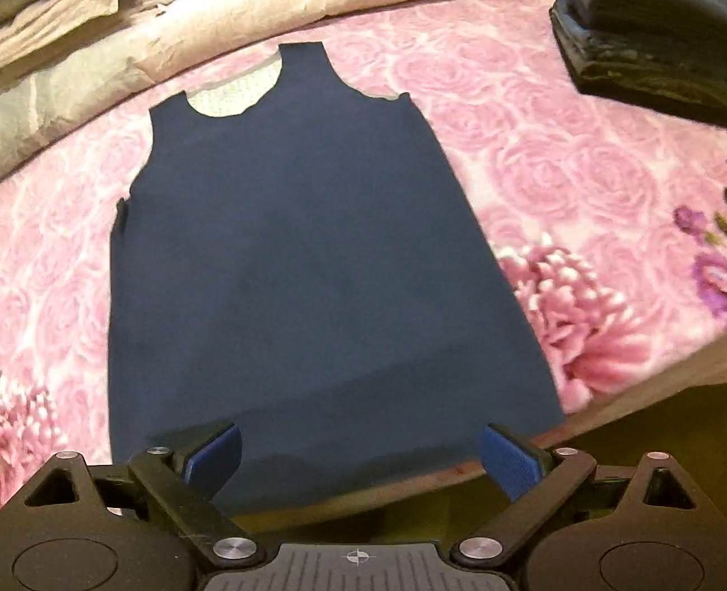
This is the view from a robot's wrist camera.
(1) How far from the camera would you say the spot at (206, 211) is?
A. 74.2 cm B. 32.4 cm C. 112.2 cm D. 49.1 cm
Solution: D
(2) The spot at (133, 96) — depth?
A. 31.9 cm B. 127.0 cm C. 63.6 cm
Solution: C
(3) Can you measure the spot at (133, 96) to the spot at (151, 82)?
A. 1.7 cm B. 2.9 cm C. 5.0 cm
Solution: C
(4) Am I right that the spot at (349, 458) is closer to the camera than the spot at (151, 82), or not?
A. Yes B. No
Solution: A
